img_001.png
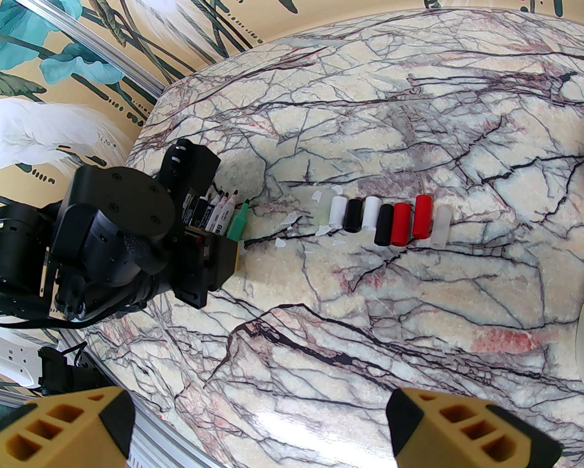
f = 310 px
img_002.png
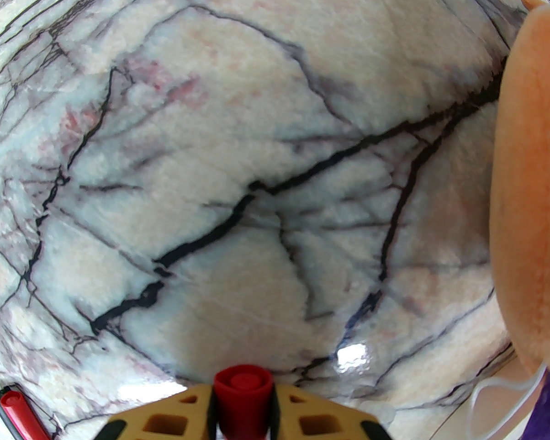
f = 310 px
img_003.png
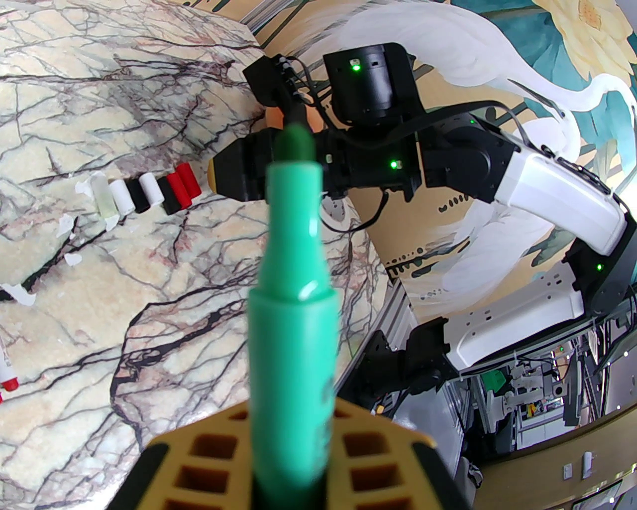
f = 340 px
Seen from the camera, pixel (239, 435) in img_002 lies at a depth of 0.08 m.
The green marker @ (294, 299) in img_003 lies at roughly 0.05 m from the camera.
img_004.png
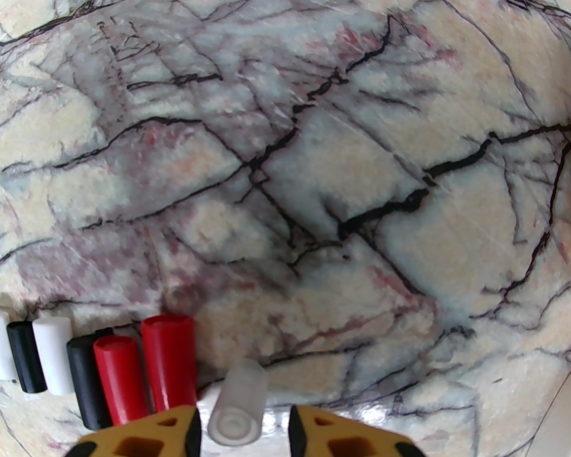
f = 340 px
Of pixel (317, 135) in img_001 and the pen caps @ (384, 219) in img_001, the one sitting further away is pixel (317, 135) in img_001.
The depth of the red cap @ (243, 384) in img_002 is 0.08 m.
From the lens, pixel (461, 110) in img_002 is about 0.09 m away.
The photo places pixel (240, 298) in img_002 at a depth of 0.09 m.
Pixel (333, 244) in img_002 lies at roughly 0.09 m from the camera.
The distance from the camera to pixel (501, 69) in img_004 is 0.12 m.
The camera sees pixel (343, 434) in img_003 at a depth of 0.07 m.
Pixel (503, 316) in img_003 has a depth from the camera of 0.33 m.
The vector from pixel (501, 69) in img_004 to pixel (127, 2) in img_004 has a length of 0.17 m.
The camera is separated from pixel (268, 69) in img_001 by 0.50 m.
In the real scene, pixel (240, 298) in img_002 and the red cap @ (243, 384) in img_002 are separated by 0.03 m, point to point.
